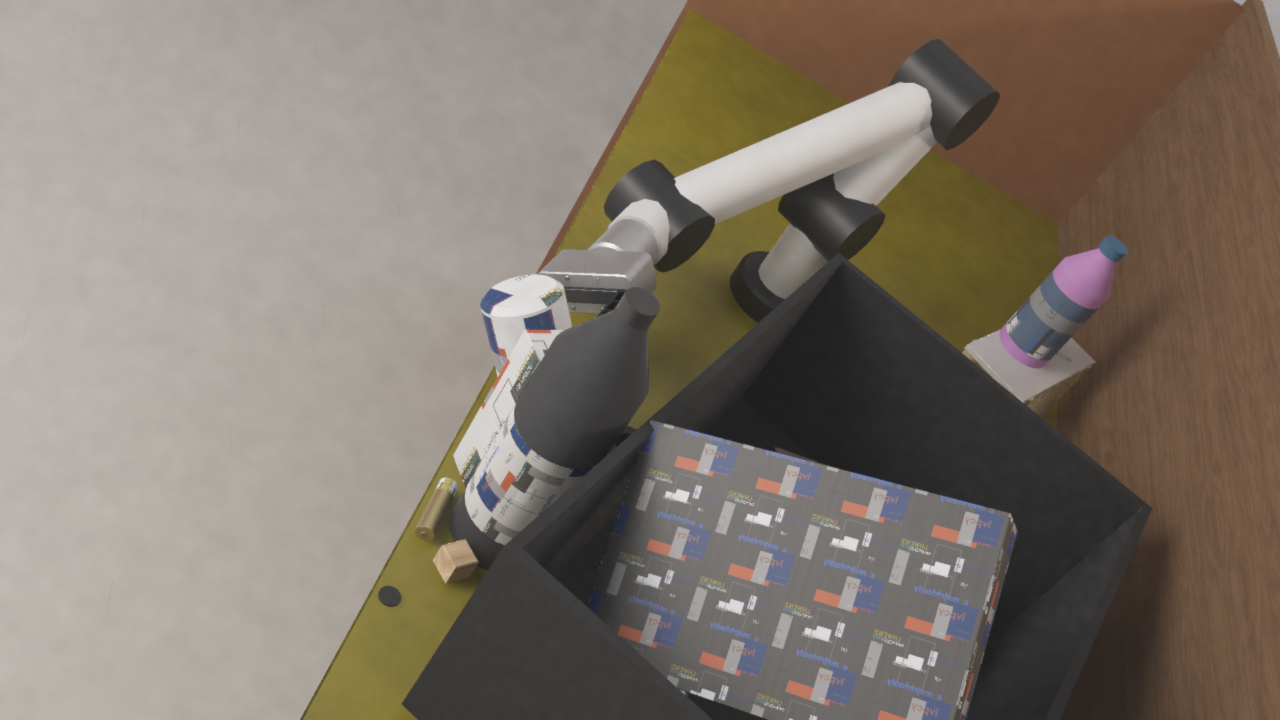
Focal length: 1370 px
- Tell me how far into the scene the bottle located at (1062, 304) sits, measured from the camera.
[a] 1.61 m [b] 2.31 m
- [a]
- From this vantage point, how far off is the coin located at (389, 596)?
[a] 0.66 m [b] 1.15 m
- [b]
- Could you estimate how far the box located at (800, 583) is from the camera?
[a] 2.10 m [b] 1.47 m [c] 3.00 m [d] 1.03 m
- [d]
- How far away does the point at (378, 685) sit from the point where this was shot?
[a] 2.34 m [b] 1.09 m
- [b]
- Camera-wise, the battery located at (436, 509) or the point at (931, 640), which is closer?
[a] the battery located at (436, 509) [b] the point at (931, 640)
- [b]
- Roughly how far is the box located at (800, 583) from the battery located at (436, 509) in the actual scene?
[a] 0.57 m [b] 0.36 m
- [b]
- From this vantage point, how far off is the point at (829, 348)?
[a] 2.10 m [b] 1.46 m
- [b]
